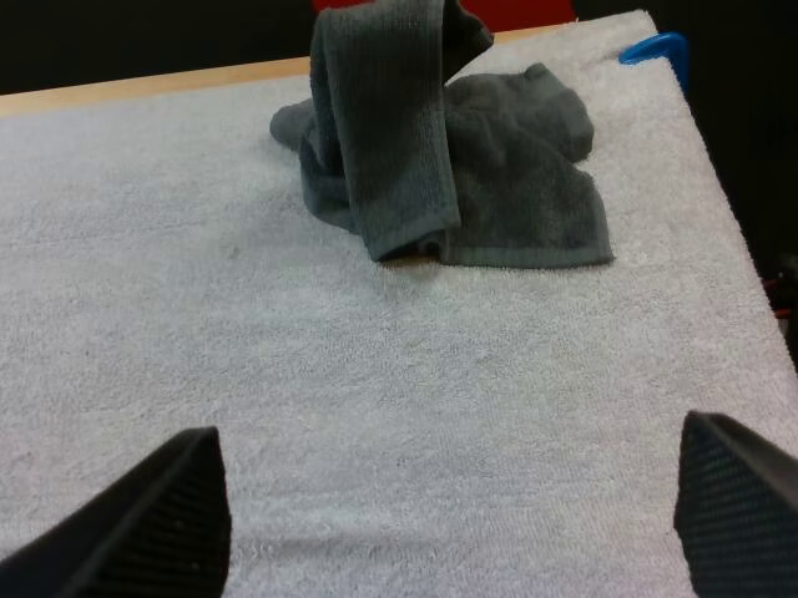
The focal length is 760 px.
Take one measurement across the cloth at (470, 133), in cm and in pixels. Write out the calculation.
Actual span ≈ 24.0 cm
Endpoints: (273, 133), (591, 133)
Apparent span = 591 − 273 = 318 px
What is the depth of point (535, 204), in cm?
46.7
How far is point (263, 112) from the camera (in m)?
0.634
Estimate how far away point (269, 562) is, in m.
0.352
